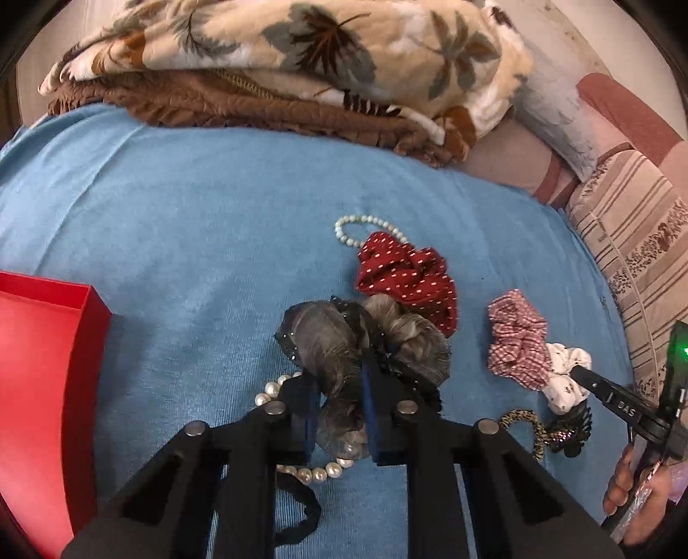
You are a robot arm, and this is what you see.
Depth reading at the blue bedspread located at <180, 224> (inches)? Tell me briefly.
Approximately 7.3 inches.
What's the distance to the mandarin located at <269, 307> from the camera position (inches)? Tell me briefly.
I can't answer that: there isn't a mandarin in the photo.
